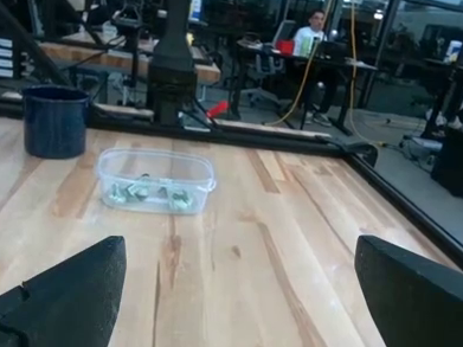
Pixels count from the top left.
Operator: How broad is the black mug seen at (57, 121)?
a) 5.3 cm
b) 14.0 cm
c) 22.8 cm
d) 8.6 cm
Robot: d
